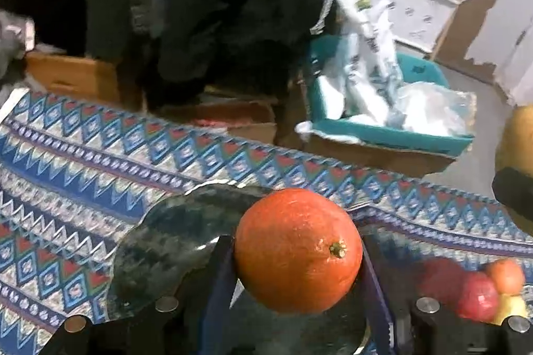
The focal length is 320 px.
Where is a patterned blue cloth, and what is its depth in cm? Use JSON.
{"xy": [24, 194], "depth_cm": 28.8}
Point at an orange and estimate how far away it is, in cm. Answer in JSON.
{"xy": [298, 250], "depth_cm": 9.5}
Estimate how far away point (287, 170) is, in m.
0.403
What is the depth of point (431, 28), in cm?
70.8
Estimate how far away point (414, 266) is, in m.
0.355
